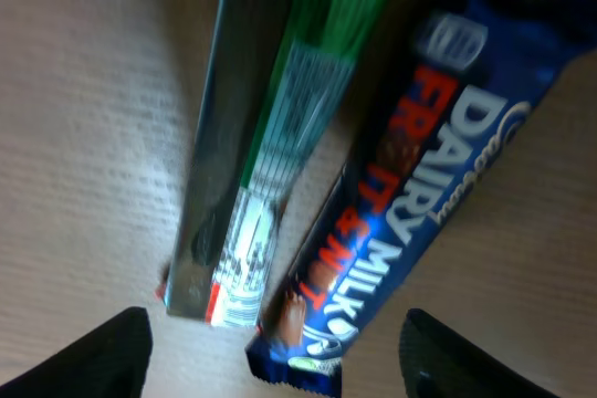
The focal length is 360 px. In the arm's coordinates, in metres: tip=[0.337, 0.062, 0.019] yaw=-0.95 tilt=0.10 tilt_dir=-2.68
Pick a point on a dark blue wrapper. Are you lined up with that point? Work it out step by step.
Dark blue wrapper: at (494, 48)
Going straight down, the gripper lands at: (270, 292)
Gap right in the image ≈ 0.042 m
Gap up in the image ≈ 0.068 m
Image right, in the arm's axes = (cos(yaw), sin(yaw)) = (cos(-0.95), sin(-0.95)) = (0.582, -0.813)
Image up, in the arm's axes = (-sin(yaw), cos(yaw)) = (0.813, 0.582)
Move = gap right * image right + gap up * image up = 0.042 * (0.582, -0.813) + 0.068 * (0.813, 0.582) = (0.080, 0.005) m
New position = tip + move = (0.337, 0.062) + (0.080, 0.005) = (0.417, 0.067) m
Distance to move = sqrt(0.080^2 + 0.005^2) = 0.080 m
Lined up (within 0.02 m)? 0.080 >= 0.02, so no
